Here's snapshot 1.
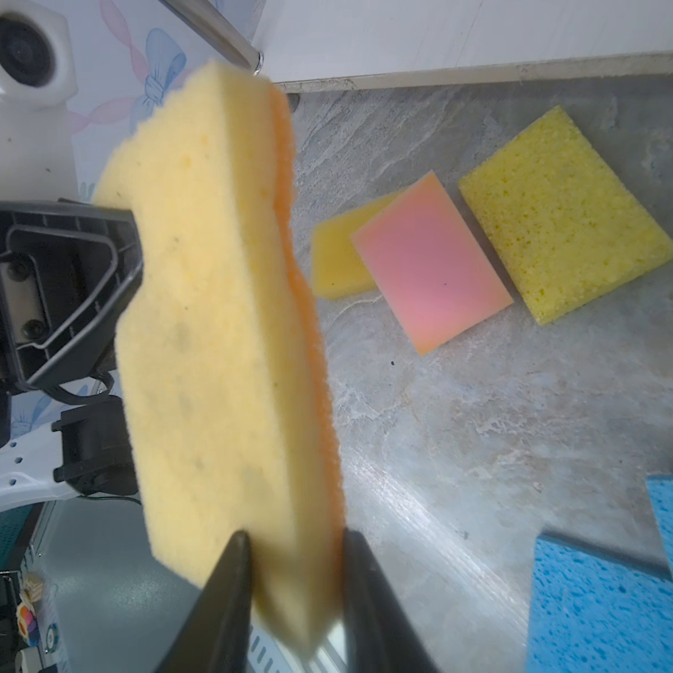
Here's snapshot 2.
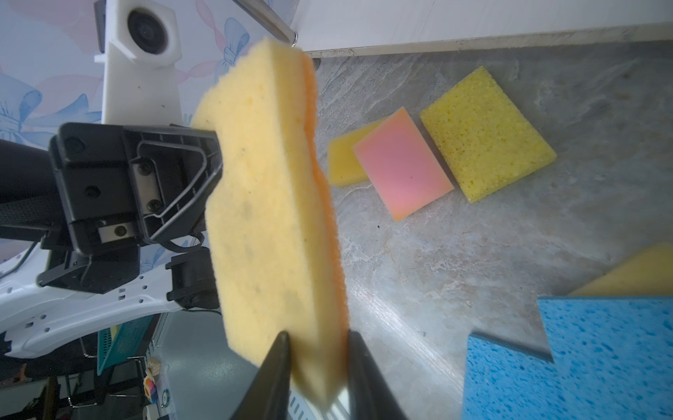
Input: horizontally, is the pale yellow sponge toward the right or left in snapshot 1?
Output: Right
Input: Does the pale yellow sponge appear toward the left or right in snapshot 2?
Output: Right
